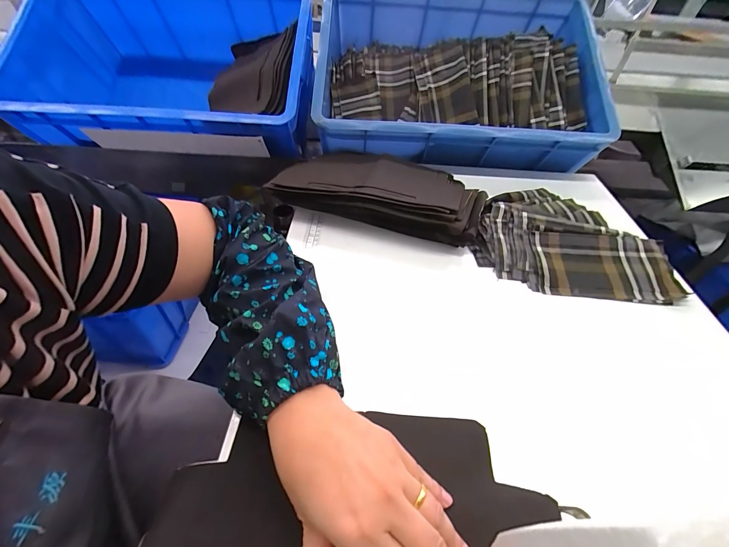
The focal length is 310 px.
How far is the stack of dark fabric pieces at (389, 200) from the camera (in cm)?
49.1
